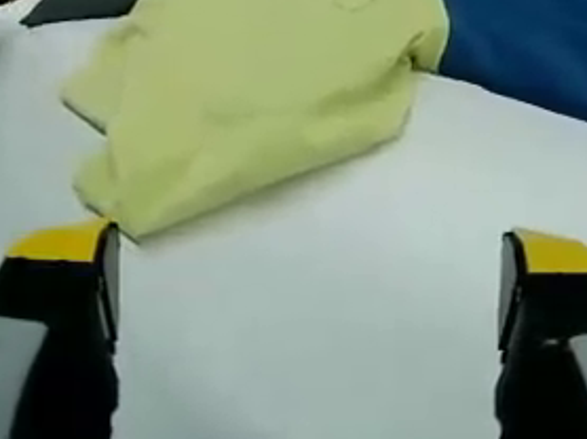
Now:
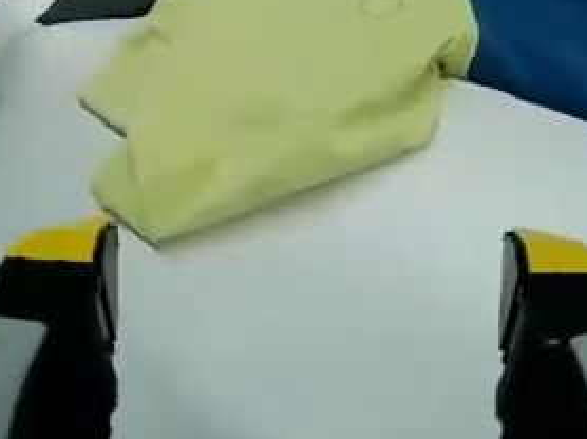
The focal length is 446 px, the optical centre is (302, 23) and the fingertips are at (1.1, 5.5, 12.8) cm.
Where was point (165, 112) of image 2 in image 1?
[144, 109]
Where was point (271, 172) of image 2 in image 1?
[245, 166]
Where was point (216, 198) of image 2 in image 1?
[189, 193]
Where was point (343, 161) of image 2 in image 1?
[316, 153]
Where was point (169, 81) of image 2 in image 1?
[148, 78]
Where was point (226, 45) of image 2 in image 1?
[204, 42]
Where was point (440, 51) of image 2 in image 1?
[411, 45]
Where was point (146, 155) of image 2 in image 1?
[126, 151]
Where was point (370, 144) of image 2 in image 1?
[344, 135]
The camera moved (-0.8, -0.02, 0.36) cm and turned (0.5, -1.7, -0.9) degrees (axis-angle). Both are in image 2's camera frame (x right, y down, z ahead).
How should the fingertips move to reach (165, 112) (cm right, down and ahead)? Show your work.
Match in image 1: (144, 109)
Lens distortion: small
With the camera's turn undone = (144, 109) rotated by (-0.5, 1.7, 0.9) degrees = (157, 110)
Parallax in x = 157 − 165 = -8 px, too small to triangulate
Depth ≈ 26.5 cm
Right of the camera ≈ -8.5 cm
Down from the camera ≈ 5.6 cm
Offset = (right, down, depth) − fingertips = (-8.5, 5.6, 26.5) − (1.1, 5.5, 12.8) = (-9.6, 0.1, 13.7) cm
Would closing now pinch that exact spot? no
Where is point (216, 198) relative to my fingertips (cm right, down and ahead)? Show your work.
Match in image 1: (189, 193)
Lens distortion: too large to triangulate
Depth ≈ 21.4 cm
Right of the camera ≈ -4.4 cm
Down from the camera ≈ 9.0 cm
Offset = (right, down, depth) − fingertips = (-4.4, 9.0, 21.4) − (1.1, 5.5, 12.8) = (-5.5, 3.5, 8.6) cm
Would closing now pinch that exact spot? no
